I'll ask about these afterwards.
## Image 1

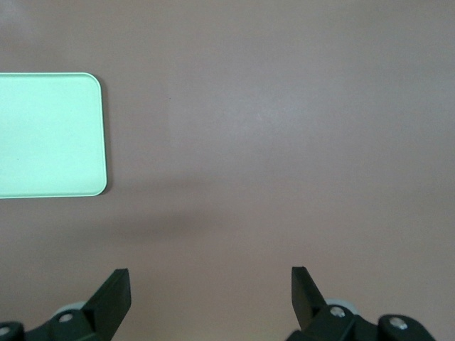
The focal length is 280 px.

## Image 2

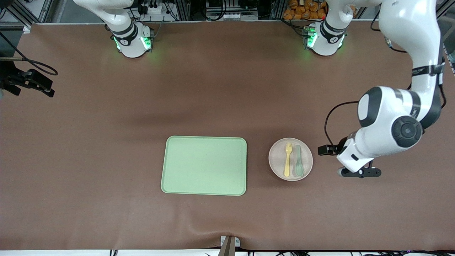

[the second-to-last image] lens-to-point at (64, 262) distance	63 centimetres
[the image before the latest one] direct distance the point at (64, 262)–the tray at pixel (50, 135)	29 centimetres
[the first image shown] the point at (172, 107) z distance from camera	60 centimetres
